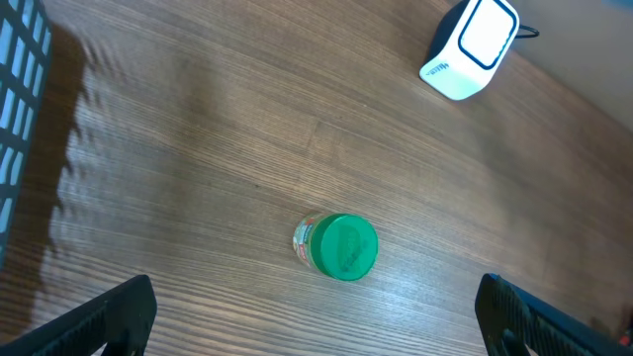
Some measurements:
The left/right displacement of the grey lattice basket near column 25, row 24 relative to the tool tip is 20.3cm to the left.
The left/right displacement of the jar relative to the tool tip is 1.7cm to the right.
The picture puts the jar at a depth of 30.9cm.
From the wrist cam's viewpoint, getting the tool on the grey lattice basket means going up.
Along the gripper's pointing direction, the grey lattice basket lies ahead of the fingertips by 17.5cm.
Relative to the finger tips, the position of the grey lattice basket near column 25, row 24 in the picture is higher.
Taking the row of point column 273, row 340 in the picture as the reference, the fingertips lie above it.
